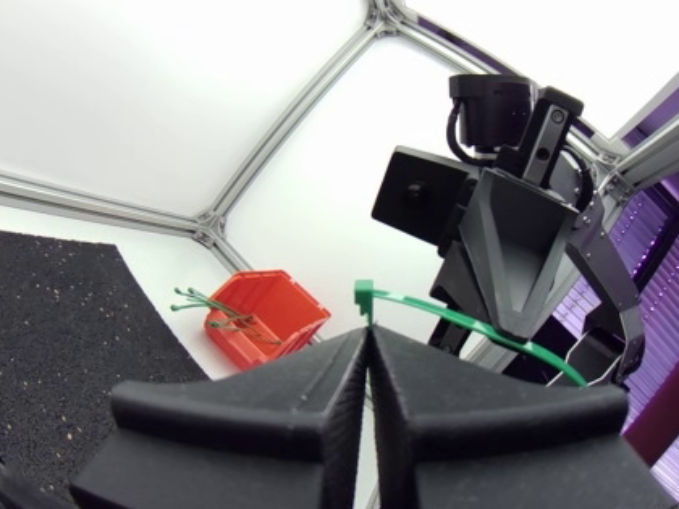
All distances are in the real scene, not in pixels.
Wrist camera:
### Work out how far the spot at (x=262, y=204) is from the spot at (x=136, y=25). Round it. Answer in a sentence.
That's roughly 55 cm.

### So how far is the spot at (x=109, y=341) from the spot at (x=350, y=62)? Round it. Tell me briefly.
83 cm

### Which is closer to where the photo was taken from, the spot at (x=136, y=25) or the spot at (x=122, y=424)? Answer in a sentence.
The spot at (x=122, y=424) is nearer.

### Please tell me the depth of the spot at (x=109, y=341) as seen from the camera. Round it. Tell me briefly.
Maybe 39 cm.

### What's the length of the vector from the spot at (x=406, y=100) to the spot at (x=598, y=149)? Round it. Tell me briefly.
Somewhere around 48 cm.

